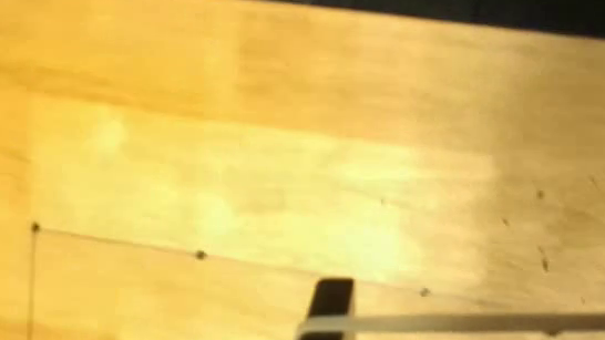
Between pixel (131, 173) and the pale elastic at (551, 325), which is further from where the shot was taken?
Pixel (131, 173)
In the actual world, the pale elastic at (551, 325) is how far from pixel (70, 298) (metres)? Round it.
0.28 m
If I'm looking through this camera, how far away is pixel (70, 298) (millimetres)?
497 mm
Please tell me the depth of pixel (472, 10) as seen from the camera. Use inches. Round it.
51 in
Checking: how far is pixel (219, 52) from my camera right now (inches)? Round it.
18 in
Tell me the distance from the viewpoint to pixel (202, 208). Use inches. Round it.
18 in
